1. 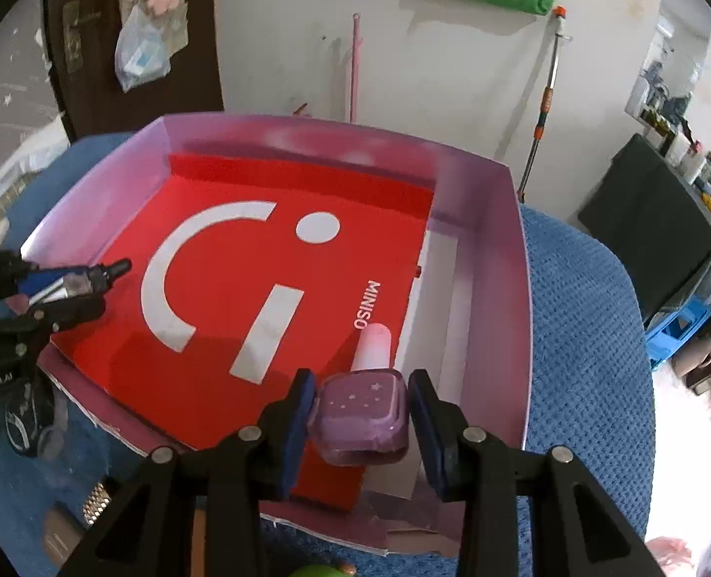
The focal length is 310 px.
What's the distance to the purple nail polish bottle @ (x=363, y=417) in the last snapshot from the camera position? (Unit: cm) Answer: 9.3 cm
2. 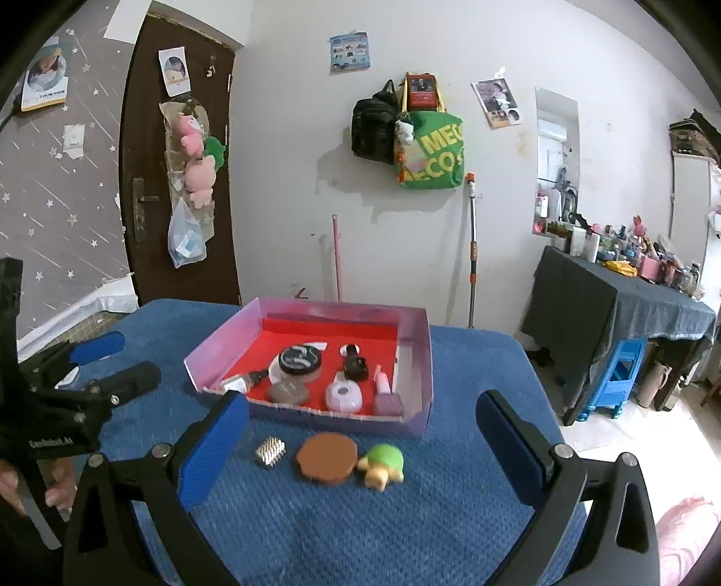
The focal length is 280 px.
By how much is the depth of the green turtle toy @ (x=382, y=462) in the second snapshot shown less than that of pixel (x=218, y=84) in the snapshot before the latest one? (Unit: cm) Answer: 86.9 cm
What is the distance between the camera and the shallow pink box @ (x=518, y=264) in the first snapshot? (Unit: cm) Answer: 13.0 cm
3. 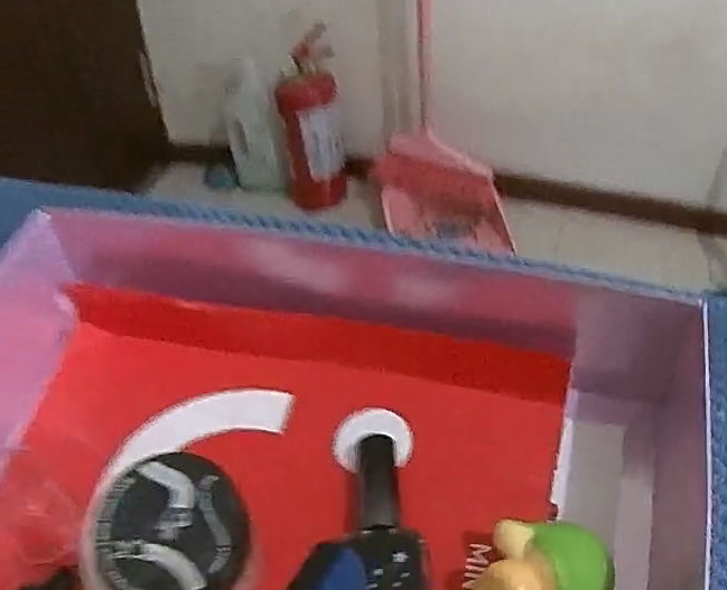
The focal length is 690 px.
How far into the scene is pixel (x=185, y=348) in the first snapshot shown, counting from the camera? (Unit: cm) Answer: 15.9 cm
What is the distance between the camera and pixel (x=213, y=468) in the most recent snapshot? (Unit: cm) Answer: 25.5 cm
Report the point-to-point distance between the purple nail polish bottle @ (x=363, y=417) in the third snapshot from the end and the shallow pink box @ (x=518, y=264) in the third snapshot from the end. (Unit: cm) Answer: 10.0 cm
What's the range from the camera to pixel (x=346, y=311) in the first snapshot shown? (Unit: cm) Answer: 18.0 cm
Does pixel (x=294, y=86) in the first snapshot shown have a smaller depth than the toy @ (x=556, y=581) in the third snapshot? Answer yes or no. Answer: no
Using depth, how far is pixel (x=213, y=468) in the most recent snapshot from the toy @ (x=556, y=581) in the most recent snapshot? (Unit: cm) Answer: 13.3 cm
